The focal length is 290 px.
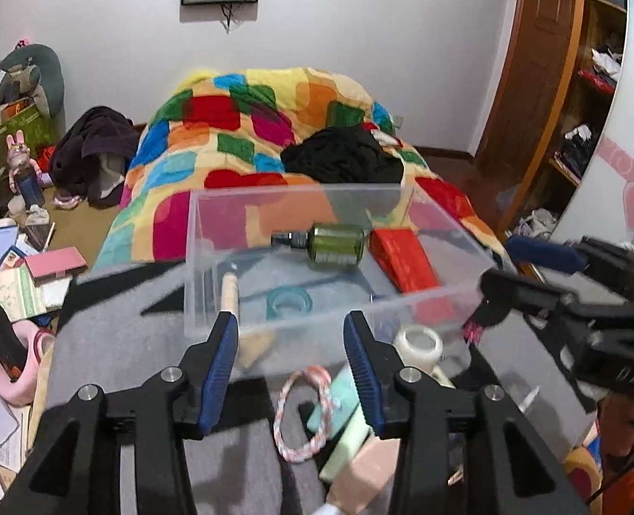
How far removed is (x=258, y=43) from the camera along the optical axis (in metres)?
1.271

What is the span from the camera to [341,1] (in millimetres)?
1177

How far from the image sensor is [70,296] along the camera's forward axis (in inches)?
8.49

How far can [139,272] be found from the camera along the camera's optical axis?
26.7 centimetres

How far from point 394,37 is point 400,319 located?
1918 millimetres

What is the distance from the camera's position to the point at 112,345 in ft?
0.620

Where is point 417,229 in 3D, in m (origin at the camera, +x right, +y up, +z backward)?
(0.122, 0.033, -0.338)

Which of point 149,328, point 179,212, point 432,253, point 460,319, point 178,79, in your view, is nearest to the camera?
point 149,328

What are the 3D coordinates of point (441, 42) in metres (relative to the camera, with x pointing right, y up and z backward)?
(0.901, 1.454, -1.478)

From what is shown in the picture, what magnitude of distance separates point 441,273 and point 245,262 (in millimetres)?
214

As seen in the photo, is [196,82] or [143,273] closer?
[143,273]

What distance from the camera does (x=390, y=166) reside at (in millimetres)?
731

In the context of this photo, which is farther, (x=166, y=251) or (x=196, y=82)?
(x=196, y=82)

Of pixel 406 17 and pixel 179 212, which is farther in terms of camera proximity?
pixel 406 17

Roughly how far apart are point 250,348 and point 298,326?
0.034 meters

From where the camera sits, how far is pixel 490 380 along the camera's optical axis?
22.1cm

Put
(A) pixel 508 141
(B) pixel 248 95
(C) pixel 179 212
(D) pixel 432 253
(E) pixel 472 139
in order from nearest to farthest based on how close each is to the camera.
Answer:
1. (D) pixel 432 253
2. (C) pixel 179 212
3. (B) pixel 248 95
4. (A) pixel 508 141
5. (E) pixel 472 139

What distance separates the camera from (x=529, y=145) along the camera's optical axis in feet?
5.217

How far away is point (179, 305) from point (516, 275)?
0.809 ft

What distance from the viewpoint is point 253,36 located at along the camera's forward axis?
1.231 metres

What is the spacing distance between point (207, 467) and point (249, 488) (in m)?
0.031

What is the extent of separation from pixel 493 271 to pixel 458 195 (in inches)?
27.39

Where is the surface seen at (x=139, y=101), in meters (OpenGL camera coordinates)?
(-0.996, 0.888, -1.267)
